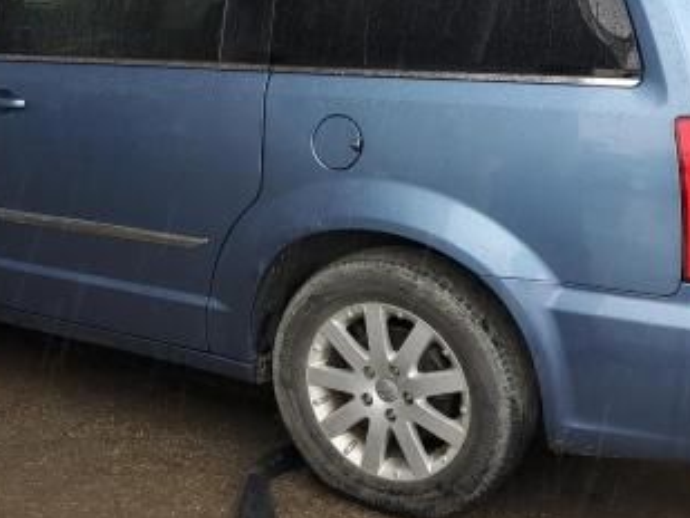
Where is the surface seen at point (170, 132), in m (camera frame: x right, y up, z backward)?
(-0.52, 0.37, -3.60)

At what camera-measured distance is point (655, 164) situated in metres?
2.90

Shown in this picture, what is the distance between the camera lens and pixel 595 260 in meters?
3.00

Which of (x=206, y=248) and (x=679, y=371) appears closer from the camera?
(x=679, y=371)

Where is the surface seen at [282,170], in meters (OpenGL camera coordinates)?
(-0.17, 0.25, -3.41)

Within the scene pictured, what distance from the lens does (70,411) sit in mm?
4112

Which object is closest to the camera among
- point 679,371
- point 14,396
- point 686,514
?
point 679,371

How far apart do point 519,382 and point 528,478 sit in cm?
64

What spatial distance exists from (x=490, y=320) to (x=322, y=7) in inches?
38.6

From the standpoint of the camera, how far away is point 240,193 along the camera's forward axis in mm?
3500

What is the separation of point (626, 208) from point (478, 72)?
519mm

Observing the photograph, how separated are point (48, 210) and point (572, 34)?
1.80 metres

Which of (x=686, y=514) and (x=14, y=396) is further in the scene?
(x=14, y=396)

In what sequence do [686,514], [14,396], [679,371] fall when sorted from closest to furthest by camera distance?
1. [679,371]
2. [686,514]
3. [14,396]

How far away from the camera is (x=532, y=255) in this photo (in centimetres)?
307

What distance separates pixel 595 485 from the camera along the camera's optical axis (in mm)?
3706

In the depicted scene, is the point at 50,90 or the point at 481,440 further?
the point at 50,90

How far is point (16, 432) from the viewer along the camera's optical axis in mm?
3927

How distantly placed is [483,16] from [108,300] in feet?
4.98

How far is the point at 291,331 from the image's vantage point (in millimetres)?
3490

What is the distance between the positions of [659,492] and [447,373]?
2.82 ft

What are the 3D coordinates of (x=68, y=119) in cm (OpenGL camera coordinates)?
(-88, 44, -381)

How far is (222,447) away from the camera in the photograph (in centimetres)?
389
